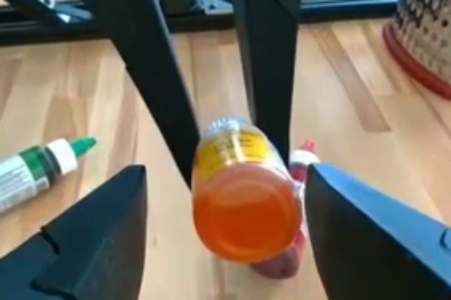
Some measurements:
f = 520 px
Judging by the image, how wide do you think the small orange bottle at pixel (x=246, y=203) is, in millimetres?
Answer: ~17 millimetres
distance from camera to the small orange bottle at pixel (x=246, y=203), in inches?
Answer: ~3.5 inches
